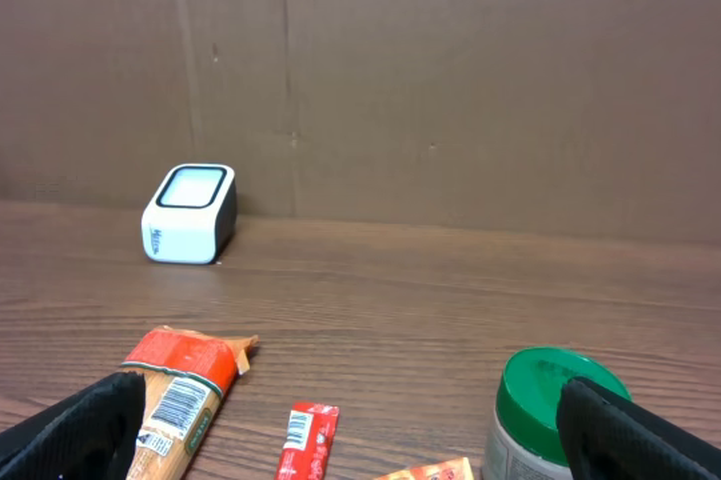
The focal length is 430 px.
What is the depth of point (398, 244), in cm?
56.7
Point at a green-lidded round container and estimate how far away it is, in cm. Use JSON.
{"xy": [541, 367], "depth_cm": 24.2}
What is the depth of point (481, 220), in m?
0.605
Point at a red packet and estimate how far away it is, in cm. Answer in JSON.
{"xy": [313, 419], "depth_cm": 30.3}
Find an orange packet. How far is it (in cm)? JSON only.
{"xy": [188, 362], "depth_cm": 32.0}
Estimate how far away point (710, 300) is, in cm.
45.4
